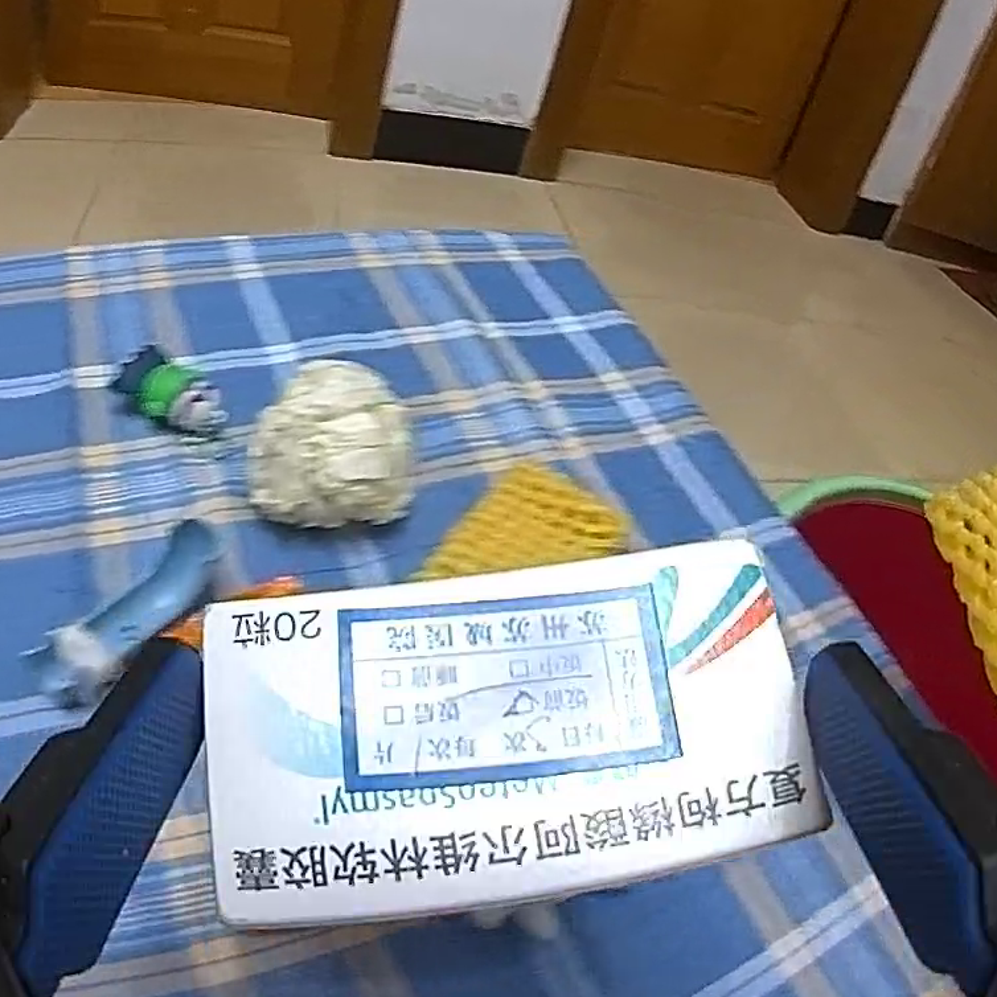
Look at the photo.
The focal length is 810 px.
Sliding the blue-grey tube away from the crumpled white wad? Push it left or right, as the camera sees it?
A: right
B: left
B
If the arm carries something sideways from the crumpled white wad to the blue-grey tube, which direction does it move across the picture, right or left?
A: right
B: left
B
